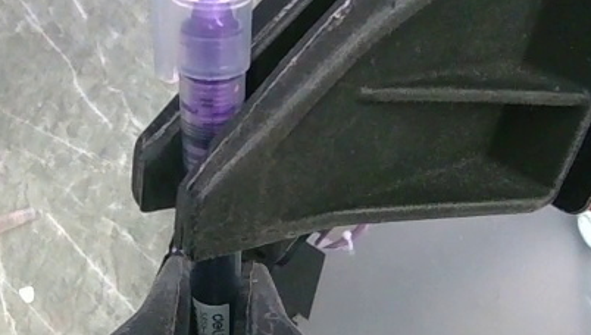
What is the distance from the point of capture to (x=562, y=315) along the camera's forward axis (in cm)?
70.8

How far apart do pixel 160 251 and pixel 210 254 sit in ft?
1.20

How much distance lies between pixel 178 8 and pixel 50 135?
396 mm

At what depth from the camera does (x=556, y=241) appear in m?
0.77

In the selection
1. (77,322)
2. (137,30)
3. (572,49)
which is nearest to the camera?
(572,49)

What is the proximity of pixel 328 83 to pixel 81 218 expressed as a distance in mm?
367

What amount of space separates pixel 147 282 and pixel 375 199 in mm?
345

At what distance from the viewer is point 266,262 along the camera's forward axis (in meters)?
0.49

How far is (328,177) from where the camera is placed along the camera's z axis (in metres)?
0.11

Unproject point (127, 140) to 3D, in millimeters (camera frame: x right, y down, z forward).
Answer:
(-130, -21, 483)

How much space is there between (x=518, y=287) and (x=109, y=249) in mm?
448

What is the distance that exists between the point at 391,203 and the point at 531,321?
61.2 centimetres

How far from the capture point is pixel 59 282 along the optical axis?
39.7 cm

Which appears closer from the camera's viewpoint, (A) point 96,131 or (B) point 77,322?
(B) point 77,322

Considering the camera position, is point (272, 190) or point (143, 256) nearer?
point (272, 190)

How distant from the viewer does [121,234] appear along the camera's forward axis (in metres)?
0.44

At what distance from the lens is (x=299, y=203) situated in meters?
0.11

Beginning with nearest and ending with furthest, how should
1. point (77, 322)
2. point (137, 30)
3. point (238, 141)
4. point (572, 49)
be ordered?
1. point (238, 141)
2. point (572, 49)
3. point (77, 322)
4. point (137, 30)

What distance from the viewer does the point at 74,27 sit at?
19.96 inches

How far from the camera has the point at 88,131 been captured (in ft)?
1.53

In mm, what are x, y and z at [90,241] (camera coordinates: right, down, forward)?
(-141, 51, 424)

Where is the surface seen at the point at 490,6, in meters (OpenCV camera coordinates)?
(0.033, -0.028, 0.113)

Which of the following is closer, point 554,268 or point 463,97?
point 463,97
